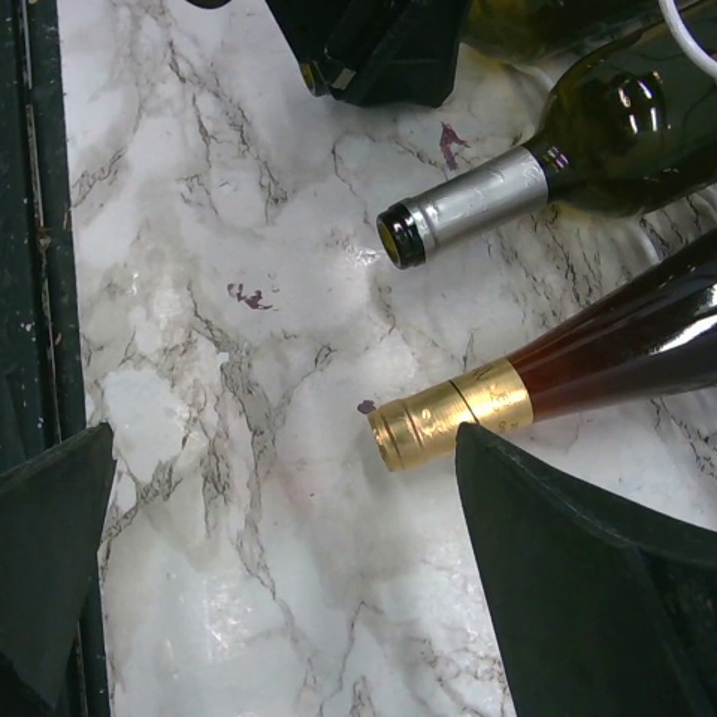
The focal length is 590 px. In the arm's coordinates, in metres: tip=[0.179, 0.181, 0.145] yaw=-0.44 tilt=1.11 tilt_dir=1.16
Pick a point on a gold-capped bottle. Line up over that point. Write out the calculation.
Gold-capped bottle: pixel (693, 324)
Going straight down, the gripper lands at: (311, 471)
Offset right in the image ≈ 0.151 m
Offset up in the image ≈ 0.049 m
Image right, in the arm's axes = (cos(yaw), sin(yaw)) = (cos(-0.44), sin(-0.44)) = (0.905, -0.426)
Image up, in the arm's axes = (-sin(yaw), cos(yaw)) = (0.426, 0.905)
Move = offset right · image right + offset up · image up = 0.151 · (0.905, -0.426) + 0.049 · (0.426, 0.905) = (0.158, -0.020) m
Target = tip + move = (0.179, 0.181) + (0.158, -0.020) = (0.337, 0.161) m
Length of the move = √(0.158² + (-0.020)²) = 0.159 m
Lined up before moving (within 0.02 m)? 0.159 ≥ 0.02, so no
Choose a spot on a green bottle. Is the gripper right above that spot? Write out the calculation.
Green bottle: pixel (640, 130)
Going straight down, the gripper lands at: (311, 471)
Offset right in the image ≈ 0.139 m
Offset up in the image ≈ 0.128 m
Image right, in the arm's axes = (cos(yaw), sin(yaw)) = (cos(-0.44), sin(-0.44)) = (0.905, -0.426)
Image up, in the arm's axes = (-sin(yaw), cos(yaw)) = (0.426, 0.905)
Move = offset right · image right + offset up · image up = 0.139 · (0.905, -0.426) + 0.128 · (0.426, 0.905) = (0.180, 0.057) m
Target = tip + move = (0.179, 0.181) + (0.180, 0.057) = (0.359, 0.238) m
Length of the move = √(0.180² + 0.057²) = 0.189 m
Lined up (within 0.02 m)? 0.189 ≥ 0.02, so no
